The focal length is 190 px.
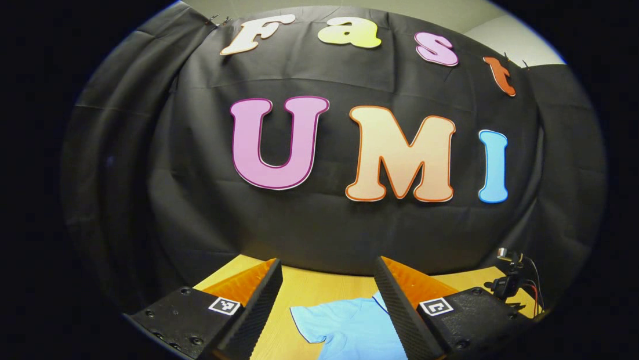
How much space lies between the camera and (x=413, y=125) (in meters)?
0.47

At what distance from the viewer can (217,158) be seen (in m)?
0.54

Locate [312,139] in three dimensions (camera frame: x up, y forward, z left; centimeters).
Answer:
(12.4, 48.5, 1.9)

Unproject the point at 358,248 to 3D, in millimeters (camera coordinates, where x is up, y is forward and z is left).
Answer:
(-234, 517, -114)

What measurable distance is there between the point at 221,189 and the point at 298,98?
40.8 cm

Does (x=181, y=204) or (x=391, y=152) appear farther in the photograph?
(x=181, y=204)

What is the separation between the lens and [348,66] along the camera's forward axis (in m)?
0.49

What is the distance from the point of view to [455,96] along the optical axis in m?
0.44

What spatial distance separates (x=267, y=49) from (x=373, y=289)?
100.5cm

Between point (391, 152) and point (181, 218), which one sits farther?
point (181, 218)

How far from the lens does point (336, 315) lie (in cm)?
34.1

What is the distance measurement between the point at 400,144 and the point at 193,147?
0.69 metres

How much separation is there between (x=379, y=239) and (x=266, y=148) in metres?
0.45

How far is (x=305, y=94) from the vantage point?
0.50 meters

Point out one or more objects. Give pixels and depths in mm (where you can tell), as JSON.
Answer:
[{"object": "wooden tabletop", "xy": [308, 288], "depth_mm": 465}, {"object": "light blue shirt", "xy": [355, 337]}]

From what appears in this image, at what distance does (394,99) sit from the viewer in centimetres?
47.5

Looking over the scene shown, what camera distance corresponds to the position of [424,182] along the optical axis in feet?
1.50
